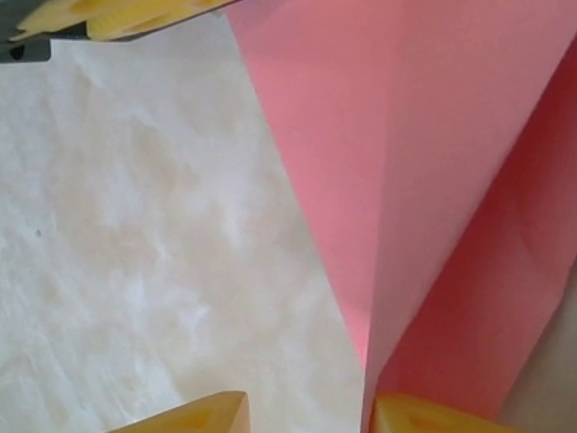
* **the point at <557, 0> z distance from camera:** 7.6 cm.
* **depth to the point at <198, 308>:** 15.1 cm.
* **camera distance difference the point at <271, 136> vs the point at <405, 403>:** 3.8 cm.
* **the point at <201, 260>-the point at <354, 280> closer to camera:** The point at <354, 280>.
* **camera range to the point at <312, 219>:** 11.7 cm.
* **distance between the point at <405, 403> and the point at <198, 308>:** 7.9 cm.
